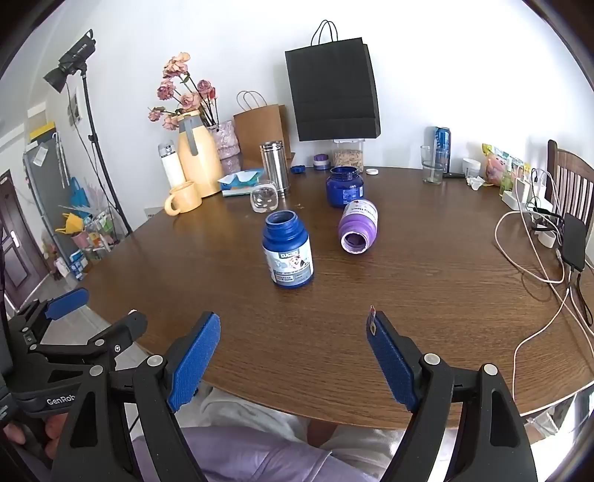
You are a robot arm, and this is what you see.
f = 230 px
Of the pair the point at (404, 305) and the point at (209, 349), the one farther out is the point at (404, 305).
The 3D distance between the point at (404, 305) and the point at (209, 349) comes to 243mm.
The distance between the camera and the point at (441, 323) comes out to 223mm.
